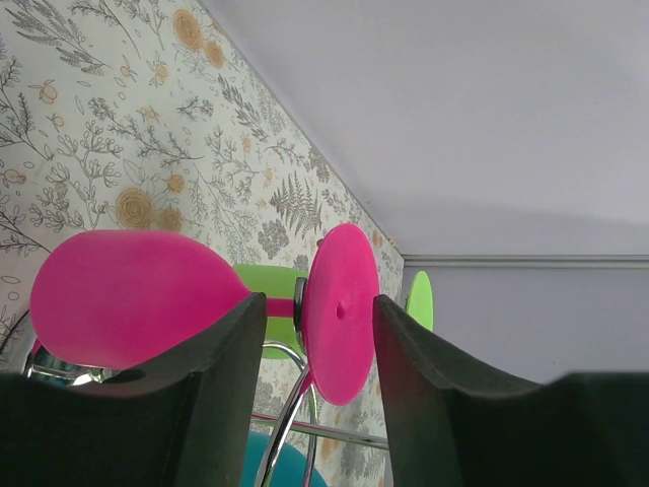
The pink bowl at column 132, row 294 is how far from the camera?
The pink bowl at column 132, row 294 sits 7.3 inches from the camera.
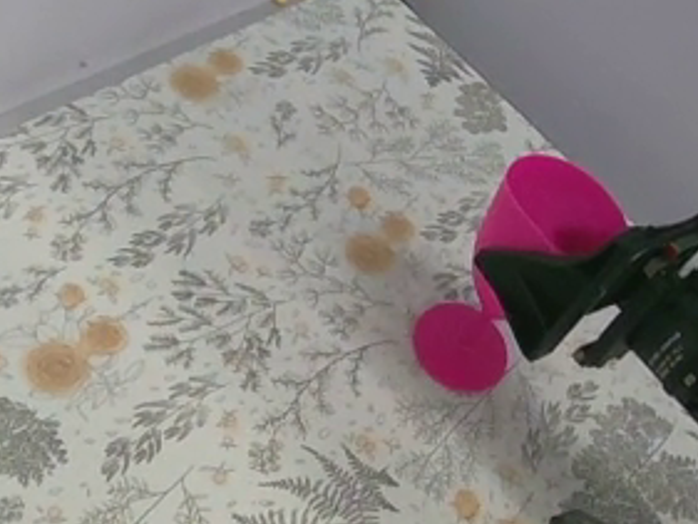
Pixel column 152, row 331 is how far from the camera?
Pixel column 152, row 331 sits 25.9 inches from the camera.
